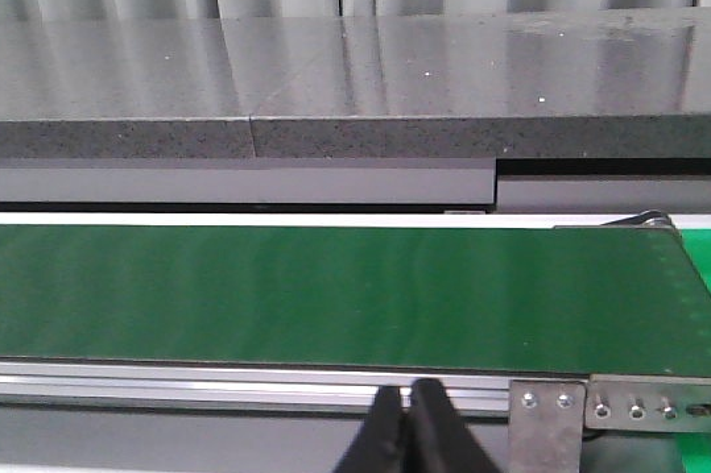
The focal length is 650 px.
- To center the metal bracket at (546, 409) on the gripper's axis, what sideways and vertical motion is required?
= 0.061 m to the right and 0.100 m down
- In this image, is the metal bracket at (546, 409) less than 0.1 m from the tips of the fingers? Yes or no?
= no
